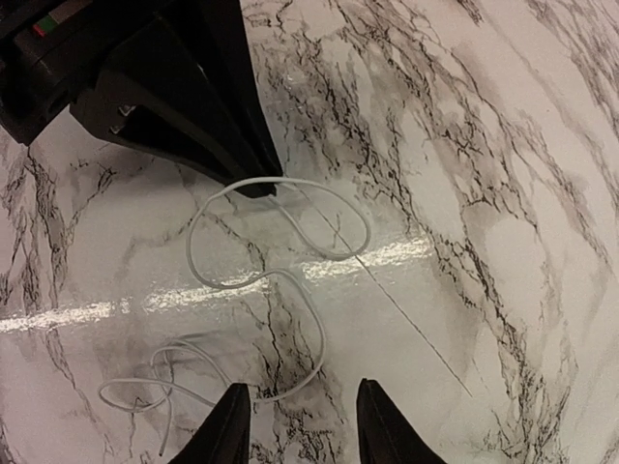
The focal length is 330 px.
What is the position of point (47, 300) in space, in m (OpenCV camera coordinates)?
(-0.139, 0.039, 0.144)

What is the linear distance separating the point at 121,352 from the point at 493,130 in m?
0.240

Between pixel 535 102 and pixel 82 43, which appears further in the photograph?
pixel 535 102

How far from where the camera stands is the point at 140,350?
143 mm

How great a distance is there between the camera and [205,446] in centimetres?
6.0

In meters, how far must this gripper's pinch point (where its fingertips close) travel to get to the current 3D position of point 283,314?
0.058

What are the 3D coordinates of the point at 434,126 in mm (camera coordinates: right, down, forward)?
(74, -57, 169)

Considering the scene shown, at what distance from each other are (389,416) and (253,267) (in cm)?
9.7

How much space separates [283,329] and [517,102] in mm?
200

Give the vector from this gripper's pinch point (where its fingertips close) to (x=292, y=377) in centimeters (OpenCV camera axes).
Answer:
(-0.5, 1.7, 5.1)

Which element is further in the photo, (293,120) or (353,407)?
(293,120)

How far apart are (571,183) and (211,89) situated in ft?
0.721

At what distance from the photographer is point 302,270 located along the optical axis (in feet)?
0.503

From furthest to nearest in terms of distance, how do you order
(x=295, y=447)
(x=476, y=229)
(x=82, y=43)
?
1. (x=476, y=229)
2. (x=295, y=447)
3. (x=82, y=43)

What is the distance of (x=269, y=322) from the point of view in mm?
148

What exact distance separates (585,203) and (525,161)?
0.060 m

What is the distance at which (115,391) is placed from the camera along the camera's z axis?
0.453 ft

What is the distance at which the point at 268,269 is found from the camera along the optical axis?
0.500ft

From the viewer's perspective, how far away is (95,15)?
0.062 meters

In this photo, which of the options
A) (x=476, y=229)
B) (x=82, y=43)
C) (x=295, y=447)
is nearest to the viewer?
(x=82, y=43)

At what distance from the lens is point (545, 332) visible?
0.152 m

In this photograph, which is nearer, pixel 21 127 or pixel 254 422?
pixel 21 127

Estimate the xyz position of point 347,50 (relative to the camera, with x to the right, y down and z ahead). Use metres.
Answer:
(0.027, -0.105, 0.175)

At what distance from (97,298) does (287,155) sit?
0.122 meters

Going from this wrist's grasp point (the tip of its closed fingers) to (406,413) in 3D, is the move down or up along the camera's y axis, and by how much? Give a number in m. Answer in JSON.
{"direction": "down", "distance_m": 0.040}

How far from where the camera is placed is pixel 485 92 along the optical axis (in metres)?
0.176

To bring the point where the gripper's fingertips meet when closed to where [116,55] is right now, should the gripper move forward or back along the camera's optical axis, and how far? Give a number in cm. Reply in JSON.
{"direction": "back", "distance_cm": 2.6}
